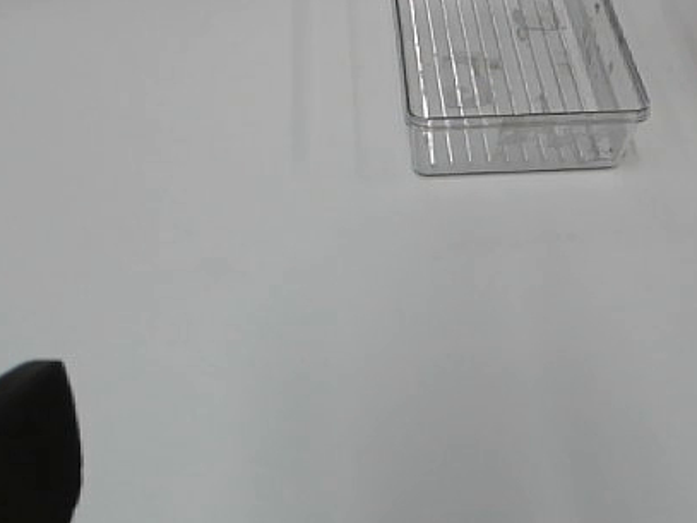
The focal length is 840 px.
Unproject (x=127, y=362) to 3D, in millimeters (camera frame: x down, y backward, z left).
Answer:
(47, -413, 103)

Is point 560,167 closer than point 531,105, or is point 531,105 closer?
point 560,167

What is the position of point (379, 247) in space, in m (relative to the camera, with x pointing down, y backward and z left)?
(-0.007, -0.447, -0.016)

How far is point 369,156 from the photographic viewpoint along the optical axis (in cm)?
48.6

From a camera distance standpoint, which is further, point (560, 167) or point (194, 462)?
point (560, 167)

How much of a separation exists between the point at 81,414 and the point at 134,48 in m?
0.253

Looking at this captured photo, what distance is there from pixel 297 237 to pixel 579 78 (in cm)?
21.4

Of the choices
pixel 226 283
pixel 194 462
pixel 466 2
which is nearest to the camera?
pixel 194 462

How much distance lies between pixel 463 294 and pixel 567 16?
0.243 metres

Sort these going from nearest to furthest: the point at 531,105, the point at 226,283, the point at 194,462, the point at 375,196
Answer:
the point at 194,462
the point at 226,283
the point at 375,196
the point at 531,105

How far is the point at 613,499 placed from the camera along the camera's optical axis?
1.195 feet

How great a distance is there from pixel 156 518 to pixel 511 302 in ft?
0.621

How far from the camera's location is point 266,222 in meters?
0.460

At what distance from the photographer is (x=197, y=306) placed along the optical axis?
1.409 ft

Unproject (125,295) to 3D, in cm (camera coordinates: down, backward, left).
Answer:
(1.6, -43.5, 11.0)

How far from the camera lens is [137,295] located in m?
0.435

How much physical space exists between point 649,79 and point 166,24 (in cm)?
31.6

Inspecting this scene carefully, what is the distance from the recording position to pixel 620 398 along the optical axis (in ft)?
1.283

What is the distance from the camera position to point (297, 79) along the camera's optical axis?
526mm

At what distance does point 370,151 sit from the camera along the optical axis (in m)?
0.488

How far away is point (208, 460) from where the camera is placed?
383mm

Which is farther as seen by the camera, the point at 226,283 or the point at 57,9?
the point at 57,9

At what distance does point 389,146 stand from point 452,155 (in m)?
0.041
